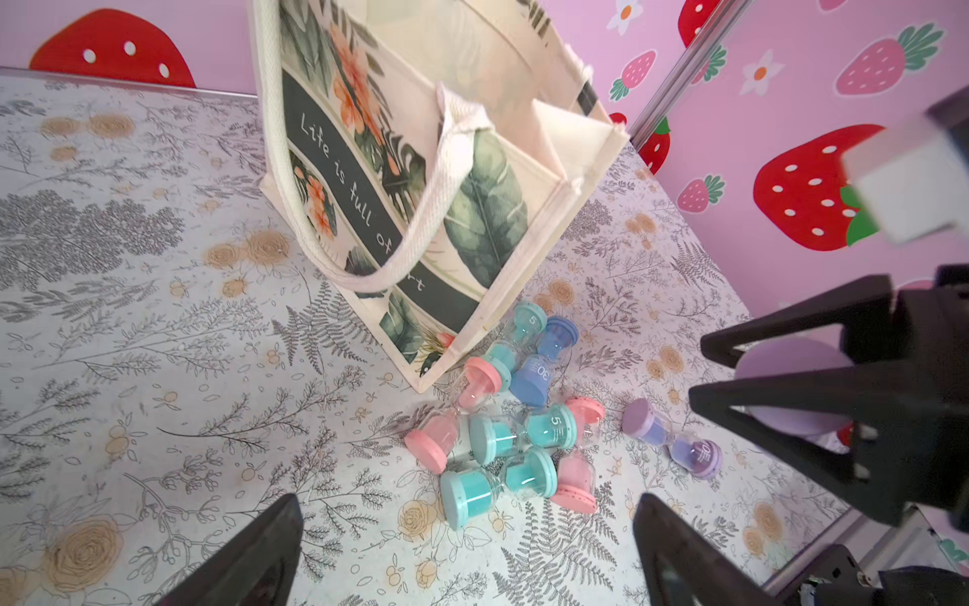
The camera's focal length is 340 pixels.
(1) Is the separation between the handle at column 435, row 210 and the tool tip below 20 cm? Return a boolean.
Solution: True
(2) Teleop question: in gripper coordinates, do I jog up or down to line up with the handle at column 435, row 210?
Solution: Up
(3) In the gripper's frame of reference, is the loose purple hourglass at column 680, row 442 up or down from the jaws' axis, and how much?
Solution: 20.9 cm down
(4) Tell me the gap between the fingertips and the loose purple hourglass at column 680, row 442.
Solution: About 38.6 cm
